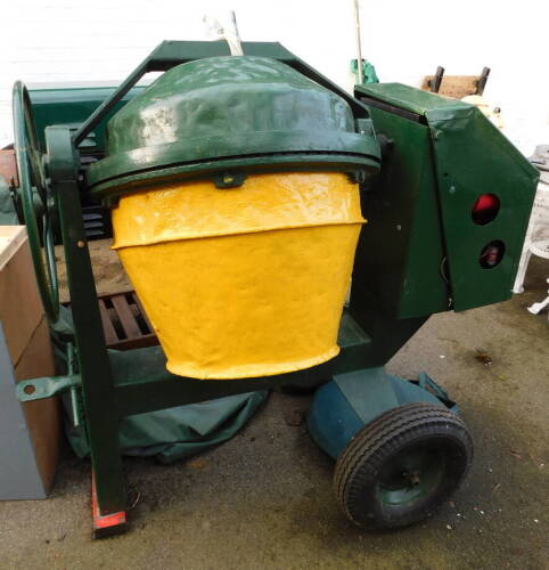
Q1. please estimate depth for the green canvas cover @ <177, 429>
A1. Approx. 2.60 m

